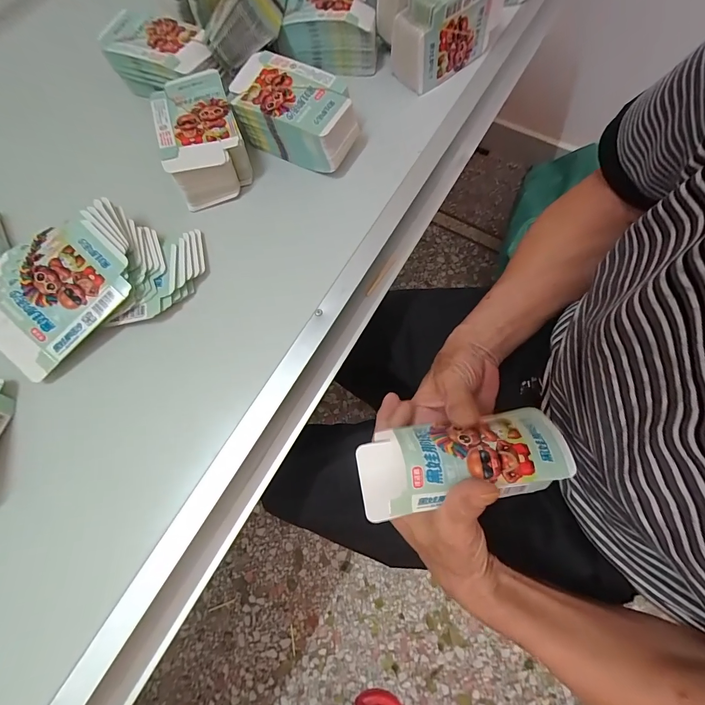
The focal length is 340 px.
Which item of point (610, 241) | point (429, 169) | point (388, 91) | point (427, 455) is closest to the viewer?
point (427, 455)

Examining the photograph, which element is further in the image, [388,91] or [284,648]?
[284,648]

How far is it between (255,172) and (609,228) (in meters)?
0.433

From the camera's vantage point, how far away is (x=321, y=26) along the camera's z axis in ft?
1.460

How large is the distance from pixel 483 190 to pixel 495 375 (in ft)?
4.146

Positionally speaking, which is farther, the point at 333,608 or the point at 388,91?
the point at 333,608

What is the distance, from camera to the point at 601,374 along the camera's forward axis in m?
0.246

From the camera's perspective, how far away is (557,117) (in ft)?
3.811

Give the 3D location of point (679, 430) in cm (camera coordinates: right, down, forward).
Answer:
(18.8, 4.5, 19.6)

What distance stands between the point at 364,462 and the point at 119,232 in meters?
0.334

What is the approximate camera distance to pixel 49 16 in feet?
2.787

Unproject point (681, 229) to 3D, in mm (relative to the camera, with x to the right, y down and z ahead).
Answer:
(208, -78, 217)

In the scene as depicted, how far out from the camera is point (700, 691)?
0.213 meters

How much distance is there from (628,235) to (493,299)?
12.1 centimetres

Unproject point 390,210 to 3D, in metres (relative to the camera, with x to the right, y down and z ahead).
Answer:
(0.044, -0.165, 0.397)

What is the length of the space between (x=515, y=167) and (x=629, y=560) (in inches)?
60.64

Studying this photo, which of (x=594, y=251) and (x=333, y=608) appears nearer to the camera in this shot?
(x=594, y=251)

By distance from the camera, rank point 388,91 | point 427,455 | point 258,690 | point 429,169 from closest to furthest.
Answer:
point 427,455 < point 429,169 < point 388,91 < point 258,690

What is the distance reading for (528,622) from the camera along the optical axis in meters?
0.247

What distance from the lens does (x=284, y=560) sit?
35.34 inches

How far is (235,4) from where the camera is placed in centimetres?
38.8

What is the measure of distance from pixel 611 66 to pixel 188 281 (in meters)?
1.429

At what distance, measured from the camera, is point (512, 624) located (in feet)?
0.813
